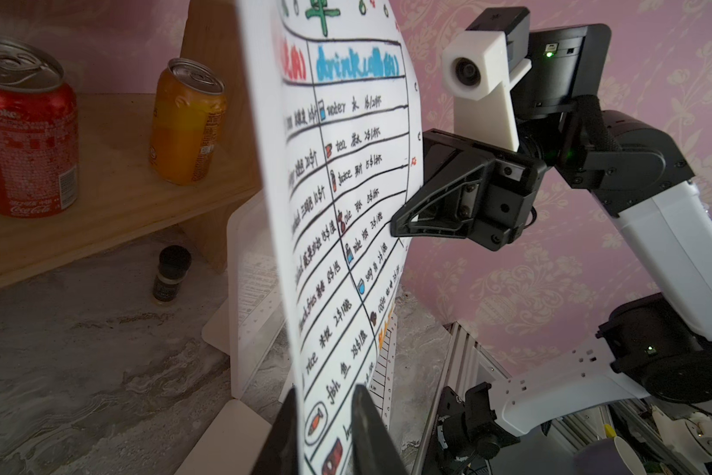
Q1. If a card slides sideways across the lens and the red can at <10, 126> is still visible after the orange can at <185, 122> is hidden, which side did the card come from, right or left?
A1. right

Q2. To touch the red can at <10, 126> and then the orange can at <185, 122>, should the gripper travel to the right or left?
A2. right

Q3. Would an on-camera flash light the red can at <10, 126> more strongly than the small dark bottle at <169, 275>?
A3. yes

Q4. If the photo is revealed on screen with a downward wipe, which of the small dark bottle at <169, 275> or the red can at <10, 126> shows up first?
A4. the red can

